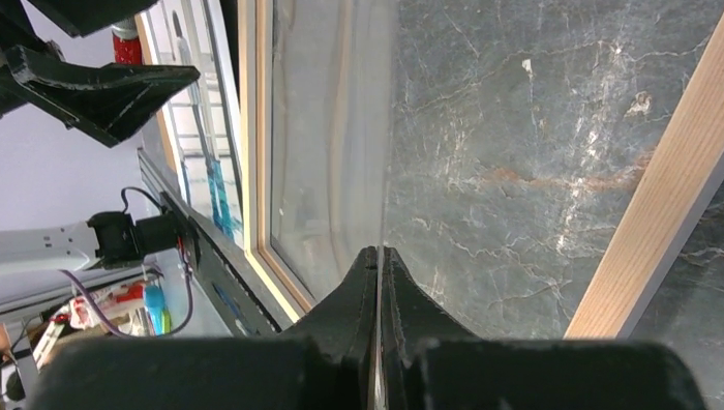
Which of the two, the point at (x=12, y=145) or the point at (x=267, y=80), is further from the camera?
The point at (x=12, y=145)
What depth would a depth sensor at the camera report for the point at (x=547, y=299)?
198 mm
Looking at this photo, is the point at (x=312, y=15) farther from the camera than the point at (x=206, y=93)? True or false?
False
